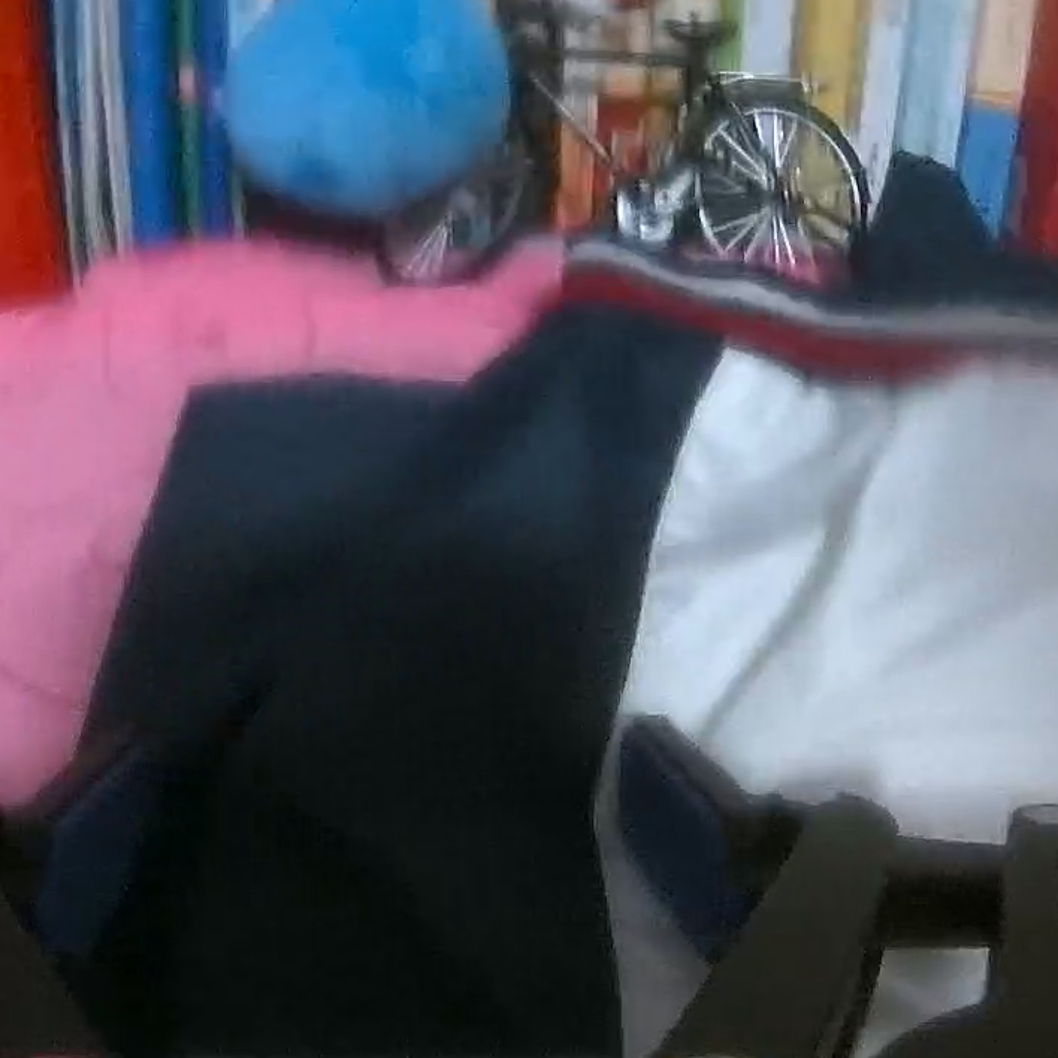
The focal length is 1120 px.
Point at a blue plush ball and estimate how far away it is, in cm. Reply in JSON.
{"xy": [365, 91], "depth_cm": 26.1}
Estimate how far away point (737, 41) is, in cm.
34.0
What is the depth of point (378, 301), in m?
0.305
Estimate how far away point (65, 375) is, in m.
0.274
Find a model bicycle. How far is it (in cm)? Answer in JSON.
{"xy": [755, 180], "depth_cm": 32.8}
